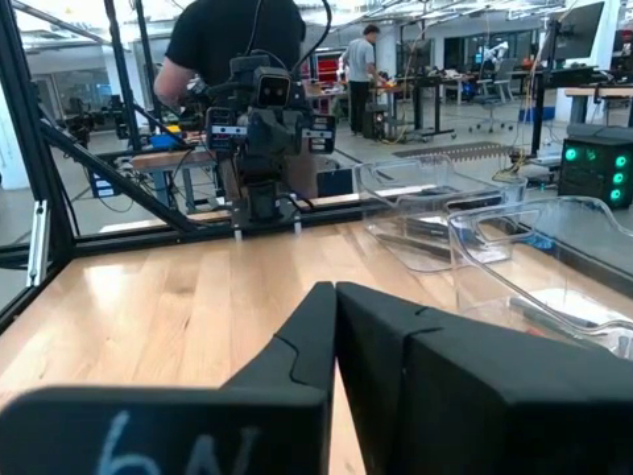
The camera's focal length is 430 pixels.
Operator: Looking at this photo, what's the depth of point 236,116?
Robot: It's 59.4 centimetres away.
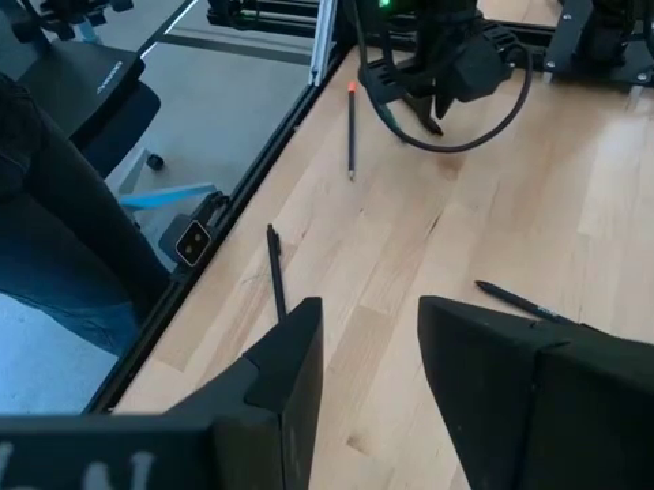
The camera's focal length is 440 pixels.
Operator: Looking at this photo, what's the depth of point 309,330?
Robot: It's 8.5 centimetres away.
